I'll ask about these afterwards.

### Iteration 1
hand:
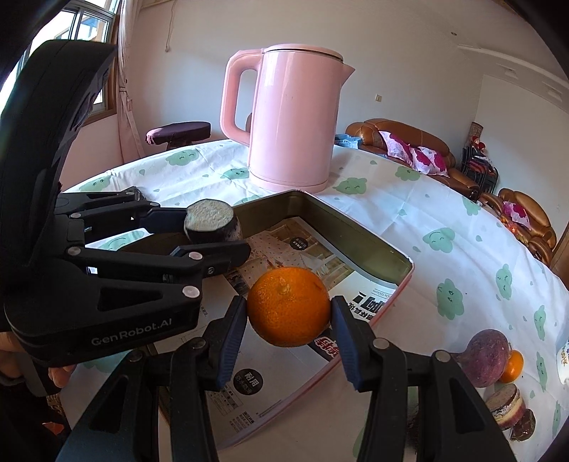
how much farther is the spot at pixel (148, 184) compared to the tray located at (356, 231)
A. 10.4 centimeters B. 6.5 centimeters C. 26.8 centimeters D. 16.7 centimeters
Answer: A. 10.4 centimeters
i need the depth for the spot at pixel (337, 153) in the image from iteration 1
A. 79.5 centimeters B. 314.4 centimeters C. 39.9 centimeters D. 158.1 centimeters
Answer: C. 39.9 centimeters
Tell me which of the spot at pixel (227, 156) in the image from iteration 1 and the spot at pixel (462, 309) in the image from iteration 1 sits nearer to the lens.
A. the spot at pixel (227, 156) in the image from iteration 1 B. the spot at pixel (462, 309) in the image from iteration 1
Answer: B. the spot at pixel (462, 309) in the image from iteration 1

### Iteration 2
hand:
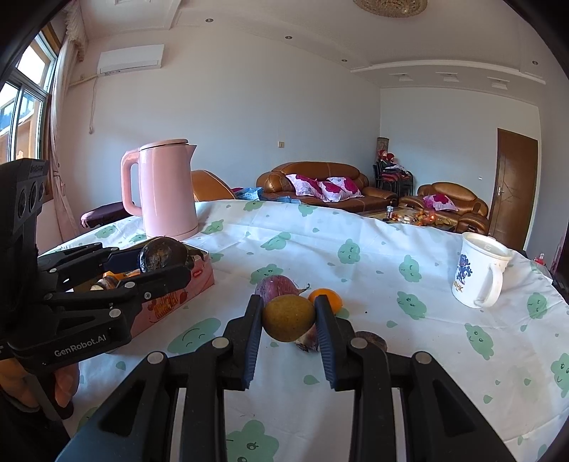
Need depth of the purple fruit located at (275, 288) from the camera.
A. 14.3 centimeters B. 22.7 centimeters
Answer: B. 22.7 centimeters
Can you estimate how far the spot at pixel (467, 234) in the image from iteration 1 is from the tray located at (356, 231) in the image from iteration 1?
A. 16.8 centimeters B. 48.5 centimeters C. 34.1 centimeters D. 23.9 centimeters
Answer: D. 23.9 centimeters
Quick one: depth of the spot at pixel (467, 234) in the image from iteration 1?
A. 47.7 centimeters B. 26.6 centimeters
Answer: B. 26.6 centimeters
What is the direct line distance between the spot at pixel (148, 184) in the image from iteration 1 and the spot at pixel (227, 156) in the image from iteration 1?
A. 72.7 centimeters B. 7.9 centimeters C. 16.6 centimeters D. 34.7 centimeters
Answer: C. 16.6 centimeters
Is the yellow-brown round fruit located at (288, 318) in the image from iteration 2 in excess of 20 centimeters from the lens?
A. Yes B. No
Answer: B. No
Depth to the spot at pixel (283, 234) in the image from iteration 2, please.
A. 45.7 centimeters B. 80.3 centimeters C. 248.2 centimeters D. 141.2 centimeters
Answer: A. 45.7 centimeters
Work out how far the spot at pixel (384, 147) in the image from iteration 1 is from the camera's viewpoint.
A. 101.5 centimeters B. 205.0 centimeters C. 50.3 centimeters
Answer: B. 205.0 centimeters
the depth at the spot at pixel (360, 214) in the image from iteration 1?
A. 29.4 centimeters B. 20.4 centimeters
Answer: A. 29.4 centimeters
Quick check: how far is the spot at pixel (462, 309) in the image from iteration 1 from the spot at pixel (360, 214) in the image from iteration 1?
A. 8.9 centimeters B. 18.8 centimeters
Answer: B. 18.8 centimeters
